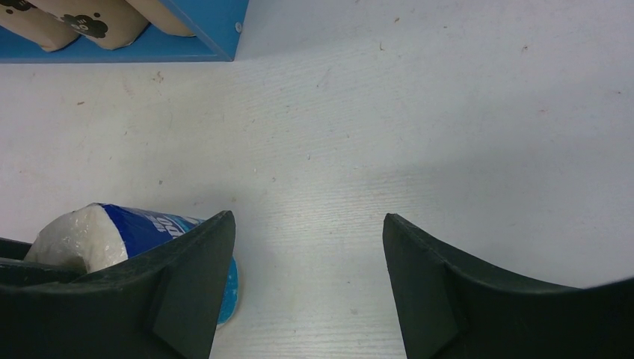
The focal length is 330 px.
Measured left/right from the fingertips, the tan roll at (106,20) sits 0.220 m left.
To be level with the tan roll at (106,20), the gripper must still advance 0.270 m.
